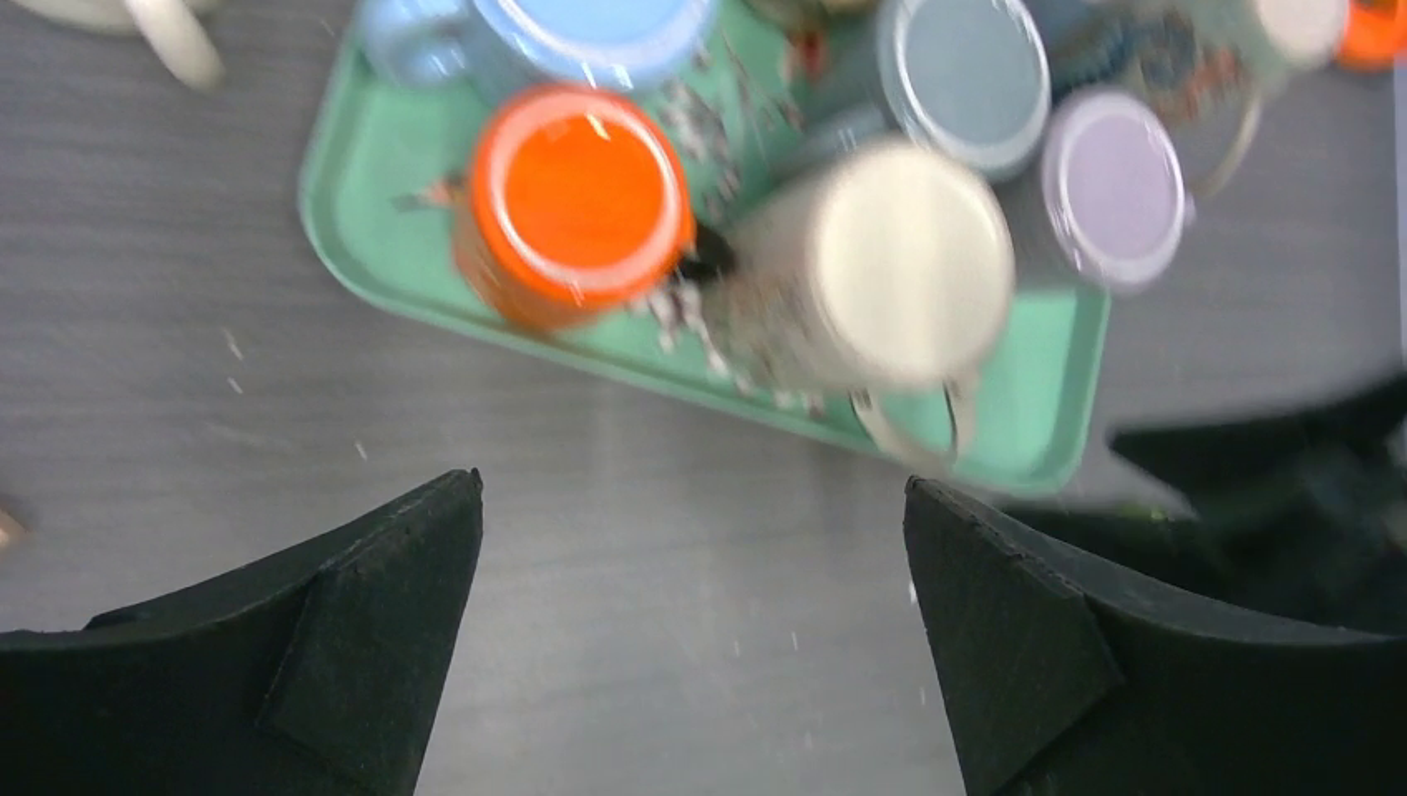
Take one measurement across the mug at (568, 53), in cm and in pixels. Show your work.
True span ≈ 12.5 cm
Opposite edges: (365, 53), (692, 53)
Span in the image = 692 - 365 = 327 px
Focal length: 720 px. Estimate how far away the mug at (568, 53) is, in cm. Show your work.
Depth = focal length × true span / span in the image = 720 × 12.5 / 327 = 27.5 cm
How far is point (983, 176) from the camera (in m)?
0.34
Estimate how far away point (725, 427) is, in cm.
37.8
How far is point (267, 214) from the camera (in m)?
0.30
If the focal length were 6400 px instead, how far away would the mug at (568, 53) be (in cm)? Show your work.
Depth = focal length × true span / span in the image = 6400 × 12.5 / 327 = 244.6 cm
